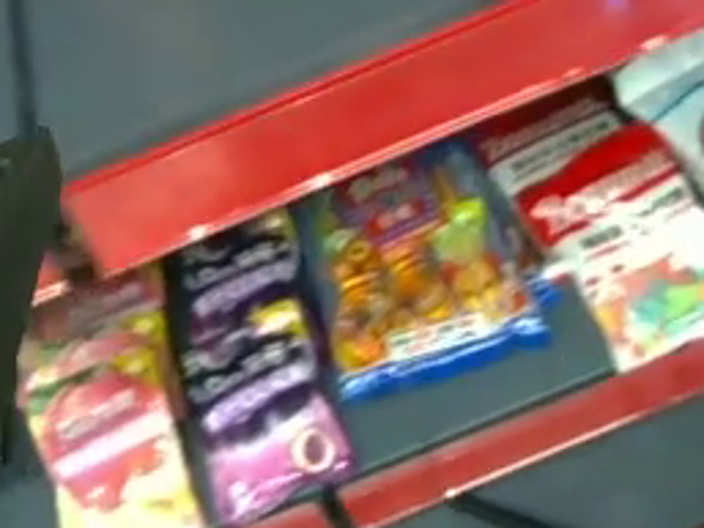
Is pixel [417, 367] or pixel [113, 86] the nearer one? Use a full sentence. Comparing pixel [417, 367] and pixel [113, 86], the smaller distance from the camera belongs to pixel [113, 86].
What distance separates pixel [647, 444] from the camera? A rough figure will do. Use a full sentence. In this image, the depth of pixel [647, 444] is roughly 1029 millimeters.
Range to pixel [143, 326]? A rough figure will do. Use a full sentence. Along the camera's viewing axis, pixel [143, 326] is 769 millimeters out.
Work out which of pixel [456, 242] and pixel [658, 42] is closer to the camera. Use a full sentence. In this photo, of pixel [456, 242] and pixel [658, 42], the one closer to the camera is pixel [658, 42].
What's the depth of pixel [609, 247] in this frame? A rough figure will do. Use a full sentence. Along the camera's viewing axis, pixel [609, 247] is 692 millimeters out.
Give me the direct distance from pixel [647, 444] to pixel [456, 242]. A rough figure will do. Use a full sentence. The straight-line distance between pixel [647, 444] and pixel [456, 242] is 447 millimeters.
